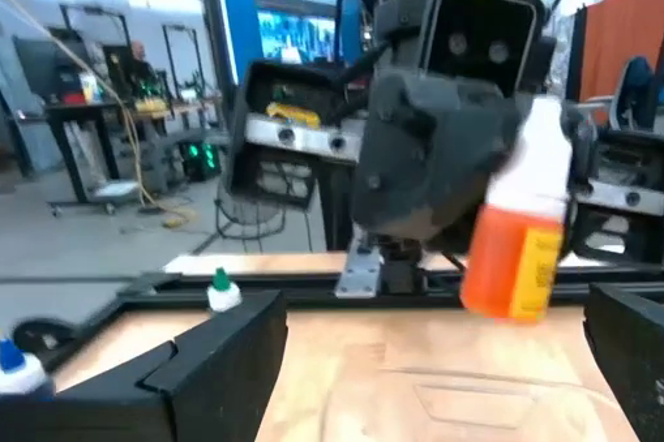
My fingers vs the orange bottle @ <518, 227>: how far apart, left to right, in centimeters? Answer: Around 1.5 cm to the right.
